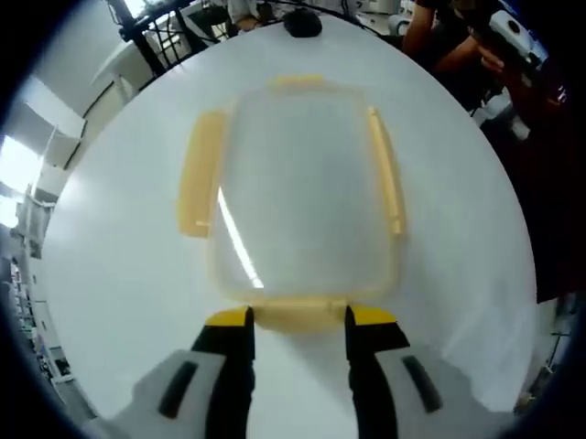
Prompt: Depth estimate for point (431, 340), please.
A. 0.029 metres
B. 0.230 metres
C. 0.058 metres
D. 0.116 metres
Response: D

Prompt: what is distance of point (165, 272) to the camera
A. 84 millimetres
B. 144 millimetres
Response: B

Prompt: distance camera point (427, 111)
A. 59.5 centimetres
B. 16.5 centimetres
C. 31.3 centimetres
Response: B

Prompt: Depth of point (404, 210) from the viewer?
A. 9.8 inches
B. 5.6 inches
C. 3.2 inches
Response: B

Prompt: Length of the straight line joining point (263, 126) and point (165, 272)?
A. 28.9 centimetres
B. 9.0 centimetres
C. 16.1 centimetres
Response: C

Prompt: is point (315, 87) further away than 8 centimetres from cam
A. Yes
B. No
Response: A

